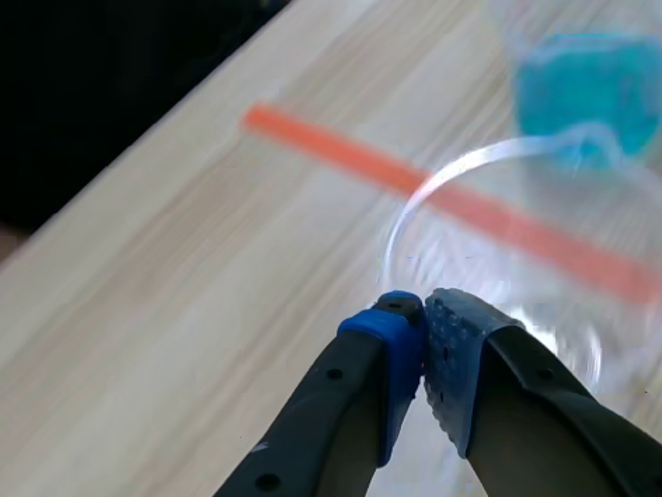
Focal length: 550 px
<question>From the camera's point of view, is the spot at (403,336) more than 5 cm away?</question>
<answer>yep</answer>
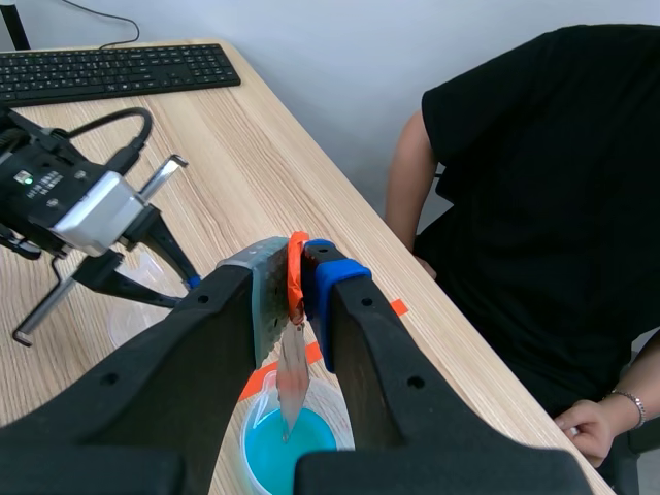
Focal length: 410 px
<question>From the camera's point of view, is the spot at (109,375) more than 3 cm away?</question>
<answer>yep</answer>
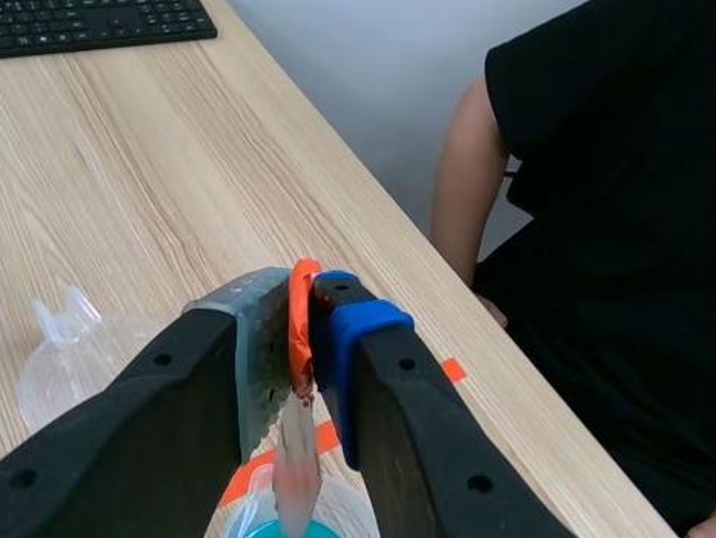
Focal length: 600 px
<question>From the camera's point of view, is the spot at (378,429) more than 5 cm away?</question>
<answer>yep</answer>
